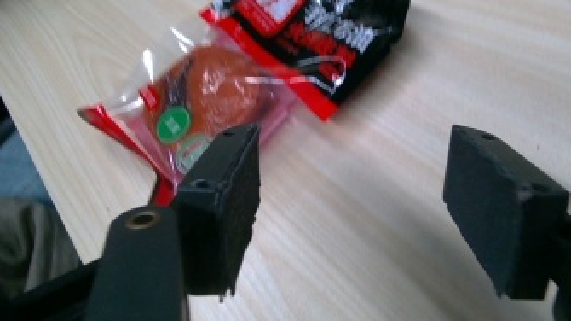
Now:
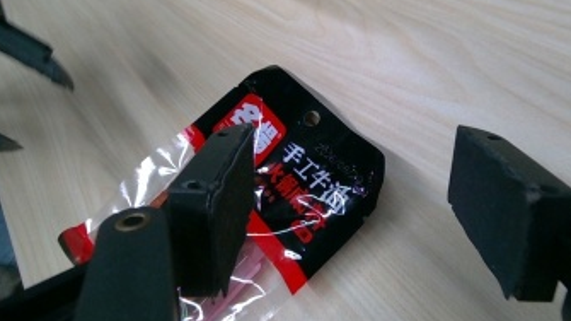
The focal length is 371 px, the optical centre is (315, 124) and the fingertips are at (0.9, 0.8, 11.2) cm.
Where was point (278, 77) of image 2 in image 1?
out of view
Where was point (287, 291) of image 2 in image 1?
[316, 120]
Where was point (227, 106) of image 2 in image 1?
out of view
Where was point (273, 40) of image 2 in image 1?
out of view
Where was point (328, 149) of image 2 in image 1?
[348, 3]
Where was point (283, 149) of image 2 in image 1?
[304, 10]
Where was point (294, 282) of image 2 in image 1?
[324, 110]
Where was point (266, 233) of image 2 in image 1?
[295, 72]
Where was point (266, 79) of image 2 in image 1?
out of view
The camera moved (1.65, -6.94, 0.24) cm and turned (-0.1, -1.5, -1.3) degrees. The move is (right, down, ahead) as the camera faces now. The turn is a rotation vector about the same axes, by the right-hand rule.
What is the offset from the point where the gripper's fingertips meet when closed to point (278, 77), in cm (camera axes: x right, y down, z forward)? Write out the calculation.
Match in image 1: out of view, so can't triangulate
Depth by eye: about 20.9 cm
Right of the camera = (x - centre x) * depth / focal length = (278 - 315) * 20.9 / 371 = -2.1 cm
Down from the camera = (y - centre y) * depth / focal length = (77 - 124) * 20.9 / 371 = -2.6 cm
From the fingertips = (right, down, depth) - fingertips = (-2.1, -2.6, 20.9) - (0.9, 0.8, 11.2) = (-3.0, -3.4, 9.7) cm
If I closed now, would that point be between the fingertips? no
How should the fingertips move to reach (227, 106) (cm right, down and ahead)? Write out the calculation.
Match in image 1: out of view, so can't triangulate
Depth by eye: about 21.1 cm
Right of the camera = (x - centre x) * depth / focal length = (227 - 315) * 21.1 / 371 = -5.0 cm
Down from the camera = (y - centre y) * depth / focal length = (106 - 124) * 21.1 / 371 = -1.0 cm
From the fingertips = (right, down, depth) - fingertips = (-5.0, -1.0, 21.1) - (0.9, 0.8, 11.2) = (-5.9, -1.8, 9.9) cm
If I closed now, would that point be between the fingertips? no
